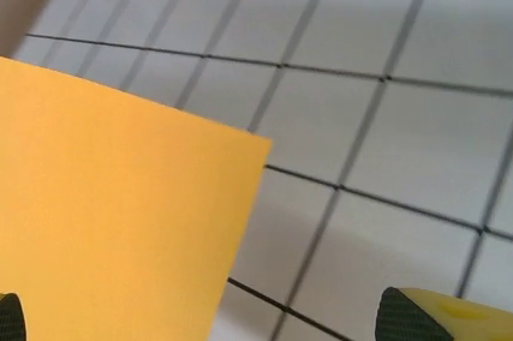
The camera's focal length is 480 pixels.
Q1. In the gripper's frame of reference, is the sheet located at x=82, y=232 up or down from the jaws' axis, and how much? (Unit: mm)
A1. down 41

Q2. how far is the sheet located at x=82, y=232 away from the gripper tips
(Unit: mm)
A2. 100

